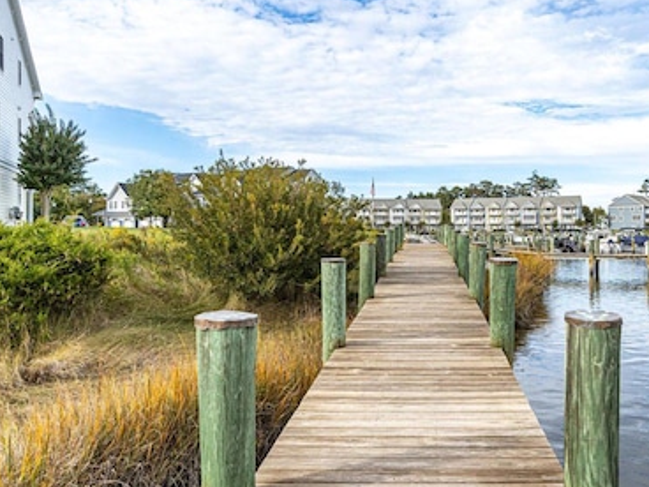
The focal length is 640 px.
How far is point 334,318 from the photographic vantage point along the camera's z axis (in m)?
7.69

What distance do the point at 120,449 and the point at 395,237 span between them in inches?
696

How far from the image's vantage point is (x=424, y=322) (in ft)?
30.1

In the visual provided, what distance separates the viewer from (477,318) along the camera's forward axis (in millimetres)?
9352

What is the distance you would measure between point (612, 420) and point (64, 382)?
6.85 m

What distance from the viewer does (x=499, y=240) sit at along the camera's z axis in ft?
154

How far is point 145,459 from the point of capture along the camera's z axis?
219 inches

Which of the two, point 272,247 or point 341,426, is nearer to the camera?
point 341,426

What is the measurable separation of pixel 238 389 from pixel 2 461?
2.11m

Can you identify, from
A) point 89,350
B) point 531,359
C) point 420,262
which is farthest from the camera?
point 420,262

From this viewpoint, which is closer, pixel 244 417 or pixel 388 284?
pixel 244 417

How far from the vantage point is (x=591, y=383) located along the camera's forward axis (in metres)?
3.18

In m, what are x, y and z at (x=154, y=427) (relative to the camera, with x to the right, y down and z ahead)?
(-1.41, 1.56, 5.70)

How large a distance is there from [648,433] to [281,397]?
218 inches

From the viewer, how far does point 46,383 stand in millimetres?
8278

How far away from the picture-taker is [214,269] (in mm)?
12658

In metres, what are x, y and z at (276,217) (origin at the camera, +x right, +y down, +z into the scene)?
(-0.89, -0.48, 12.59)

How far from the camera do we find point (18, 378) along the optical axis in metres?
8.22

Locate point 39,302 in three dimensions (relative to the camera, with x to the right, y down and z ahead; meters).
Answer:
(-4.06, 0.86, 10.06)

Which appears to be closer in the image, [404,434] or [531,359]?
[404,434]

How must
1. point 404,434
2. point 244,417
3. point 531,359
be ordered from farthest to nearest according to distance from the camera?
point 531,359
point 404,434
point 244,417

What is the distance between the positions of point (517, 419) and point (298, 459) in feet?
5.84

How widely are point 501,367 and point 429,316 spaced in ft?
10.2
